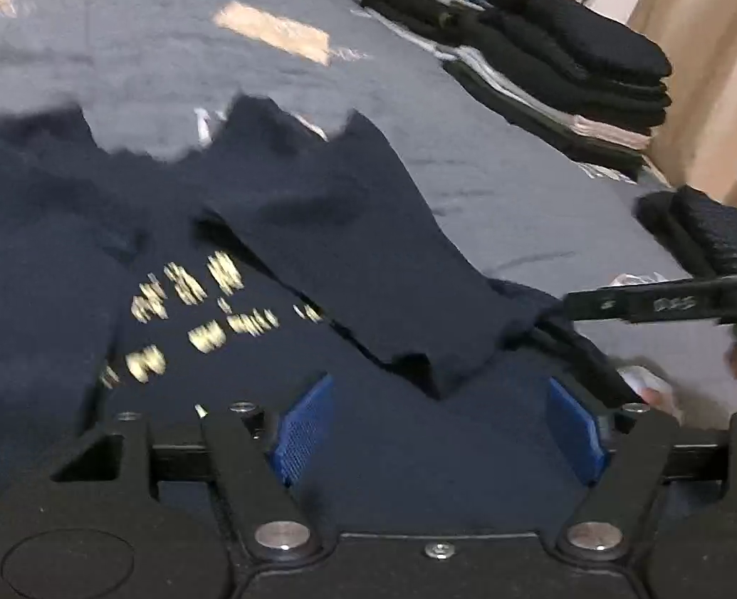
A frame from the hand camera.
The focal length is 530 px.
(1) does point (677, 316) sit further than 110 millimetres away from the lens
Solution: Yes.
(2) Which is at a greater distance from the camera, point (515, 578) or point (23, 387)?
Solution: Point (23, 387).
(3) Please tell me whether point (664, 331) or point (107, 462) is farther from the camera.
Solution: Point (664, 331).
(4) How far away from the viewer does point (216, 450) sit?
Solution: Approximately 89 millimetres.
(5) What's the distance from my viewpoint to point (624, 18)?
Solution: Approximately 1589 millimetres.
